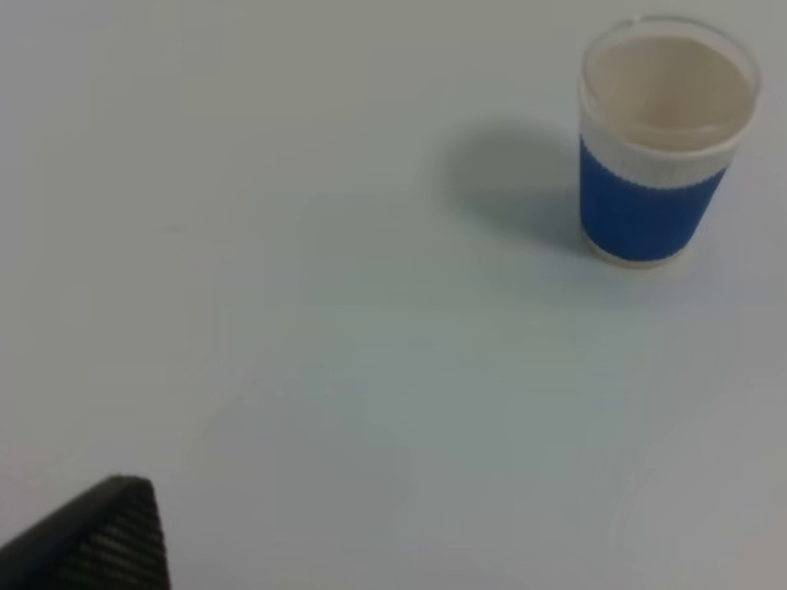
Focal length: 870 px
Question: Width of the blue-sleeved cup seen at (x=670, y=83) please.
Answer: 61 millimetres.

